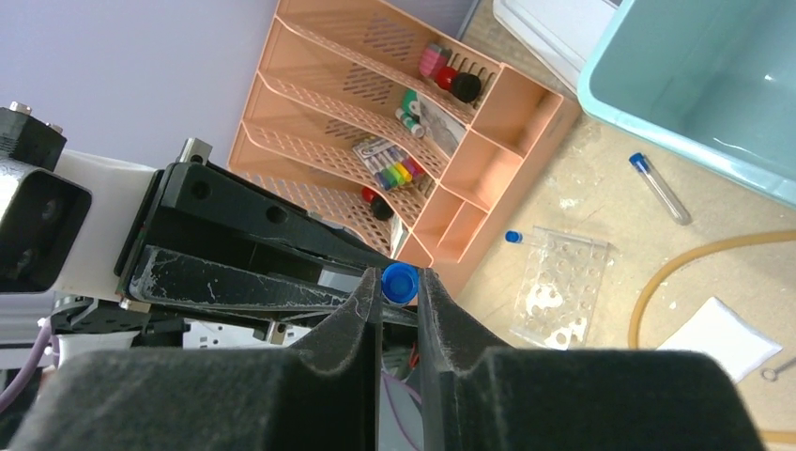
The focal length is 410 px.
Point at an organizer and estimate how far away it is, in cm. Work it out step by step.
Pixel: (335, 75)
Endpoints: (262, 57), (519, 202)
Size in pixels = sqrt((519 - 262)^2 + (202 - 57)^2) = 295 px
True size: about 41.7 cm
Depth = focal length * true size / size in pixels = 410 * 41.7 / 295 = 58.0 cm
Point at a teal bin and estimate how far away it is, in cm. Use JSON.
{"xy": [686, 80], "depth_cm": 37.6}
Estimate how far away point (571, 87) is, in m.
0.48
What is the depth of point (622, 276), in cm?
42.6
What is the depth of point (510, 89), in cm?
49.0
